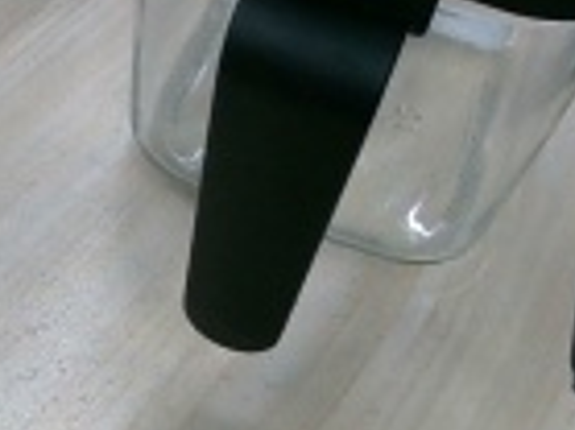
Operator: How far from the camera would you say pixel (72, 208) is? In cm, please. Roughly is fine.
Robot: roughly 17 centimetres
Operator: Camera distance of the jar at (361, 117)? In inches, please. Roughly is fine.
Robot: roughly 4 inches
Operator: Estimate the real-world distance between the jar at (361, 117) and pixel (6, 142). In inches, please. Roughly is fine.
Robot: roughly 4 inches
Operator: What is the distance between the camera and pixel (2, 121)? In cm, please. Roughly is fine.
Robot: roughly 18 centimetres
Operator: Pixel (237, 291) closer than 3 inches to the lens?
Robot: no
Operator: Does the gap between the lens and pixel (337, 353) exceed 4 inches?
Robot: yes
